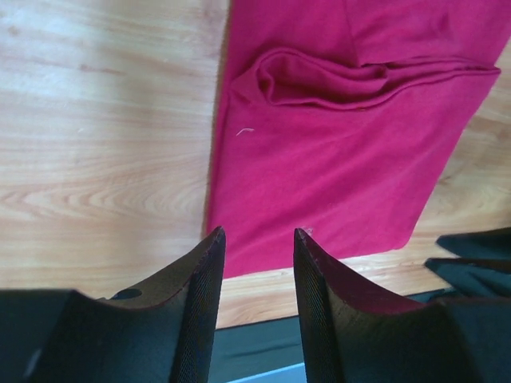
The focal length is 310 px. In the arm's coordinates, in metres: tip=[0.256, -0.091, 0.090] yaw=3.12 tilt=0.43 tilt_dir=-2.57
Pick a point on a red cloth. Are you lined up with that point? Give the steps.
Red cloth: pixel (352, 96)
Going straight down, the gripper lands at: (219, 163)
Gap right in the picture ≈ 0.092 m
Gap up in the picture ≈ 0.036 m
Picture right, in the arm's axes = (cos(yaw), sin(yaw)) = (cos(3.12), sin(3.12)) = (-1.000, 0.022)
Picture up, in the arm's axes = (-sin(yaw), cos(yaw)) = (-0.022, -1.000)
Move = gap right × picture right + gap up × picture up = 0.092 × (-1.000, 0.022) + 0.036 × (-0.022, -1.000) = (-0.093, -0.034) m
Goal = tip + move = (0.256, -0.091) + (-0.093, -0.034) = (0.163, -0.125) m
Distance to move = √((-0.093)² + (-0.034)²) = 0.099 m
Lined up (within 0.02 m)? 0.099 ≥ 0.02, so no
